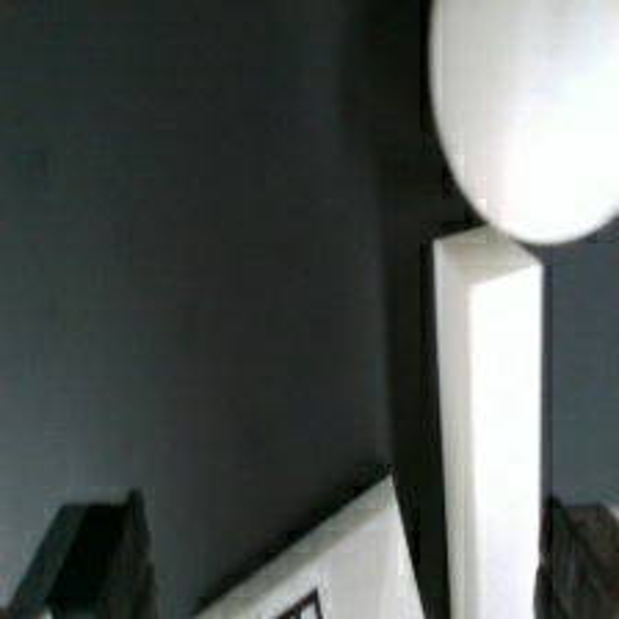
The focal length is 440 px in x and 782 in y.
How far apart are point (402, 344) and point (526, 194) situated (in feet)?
0.196

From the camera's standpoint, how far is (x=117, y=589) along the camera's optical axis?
0.233ft

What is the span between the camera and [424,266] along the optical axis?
15.0 cm

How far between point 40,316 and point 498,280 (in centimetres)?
14.4

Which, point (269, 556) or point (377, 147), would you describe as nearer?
point (377, 147)

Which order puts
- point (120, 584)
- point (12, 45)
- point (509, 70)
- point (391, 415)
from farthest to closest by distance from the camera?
point (391, 415) > point (12, 45) > point (509, 70) > point (120, 584)

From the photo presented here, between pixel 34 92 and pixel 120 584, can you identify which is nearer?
pixel 120 584

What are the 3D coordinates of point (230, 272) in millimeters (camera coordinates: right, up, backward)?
(-28, 6, -147)

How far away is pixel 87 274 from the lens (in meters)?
0.144

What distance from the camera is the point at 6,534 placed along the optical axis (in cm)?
15.8

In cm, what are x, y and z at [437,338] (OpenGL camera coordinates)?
(4.4, -0.7, -15.5)

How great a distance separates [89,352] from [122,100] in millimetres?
49

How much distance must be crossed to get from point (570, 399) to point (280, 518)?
0.366 ft

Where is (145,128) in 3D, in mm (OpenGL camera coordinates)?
(-53, 31, -137)

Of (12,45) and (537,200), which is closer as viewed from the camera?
(537,200)

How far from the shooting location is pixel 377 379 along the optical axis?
157mm

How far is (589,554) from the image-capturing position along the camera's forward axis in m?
0.070

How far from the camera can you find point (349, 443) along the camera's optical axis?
0.161 metres

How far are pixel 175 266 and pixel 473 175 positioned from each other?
9.4 centimetres

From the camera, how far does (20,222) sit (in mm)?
139

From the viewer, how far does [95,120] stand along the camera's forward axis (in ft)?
0.444

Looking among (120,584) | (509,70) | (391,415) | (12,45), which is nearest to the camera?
(120,584)

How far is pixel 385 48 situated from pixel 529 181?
0.054 meters
